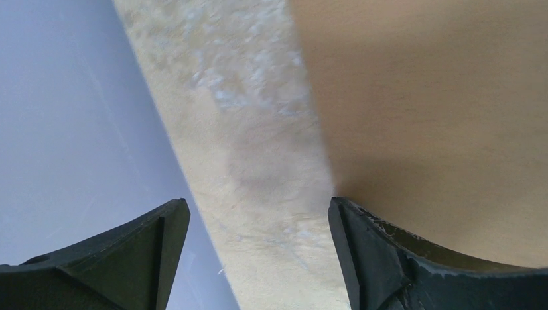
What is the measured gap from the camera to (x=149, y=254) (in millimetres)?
103

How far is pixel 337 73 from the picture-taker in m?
0.122

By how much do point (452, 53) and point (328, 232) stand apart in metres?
0.108

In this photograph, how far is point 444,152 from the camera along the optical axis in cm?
11.7

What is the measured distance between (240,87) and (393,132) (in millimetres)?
77

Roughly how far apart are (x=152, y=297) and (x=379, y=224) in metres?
0.088

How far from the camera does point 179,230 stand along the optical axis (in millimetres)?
134

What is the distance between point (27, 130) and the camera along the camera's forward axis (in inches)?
6.66

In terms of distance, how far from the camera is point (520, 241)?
11.9 cm

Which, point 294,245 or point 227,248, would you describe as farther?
point 227,248

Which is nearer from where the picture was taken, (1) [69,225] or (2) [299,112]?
(2) [299,112]

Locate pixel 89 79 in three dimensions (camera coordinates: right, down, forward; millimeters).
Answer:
(-127, -52, 196)

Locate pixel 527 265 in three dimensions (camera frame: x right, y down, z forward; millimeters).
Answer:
(111, 49, 122)

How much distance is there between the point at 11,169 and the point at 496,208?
9.77 inches

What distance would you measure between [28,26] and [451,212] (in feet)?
0.824

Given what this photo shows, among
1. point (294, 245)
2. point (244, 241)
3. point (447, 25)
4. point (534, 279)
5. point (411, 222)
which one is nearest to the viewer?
point (534, 279)

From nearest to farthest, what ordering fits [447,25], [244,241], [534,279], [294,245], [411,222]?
[534,279]
[447,25]
[411,222]
[294,245]
[244,241]

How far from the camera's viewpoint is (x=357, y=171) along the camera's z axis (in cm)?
13.9

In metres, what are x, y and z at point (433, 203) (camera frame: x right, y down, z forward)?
(0.073, 0.022, 0.129)

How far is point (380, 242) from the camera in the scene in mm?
91

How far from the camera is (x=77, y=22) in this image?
0.183 meters

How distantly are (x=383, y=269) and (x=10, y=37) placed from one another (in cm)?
22.4
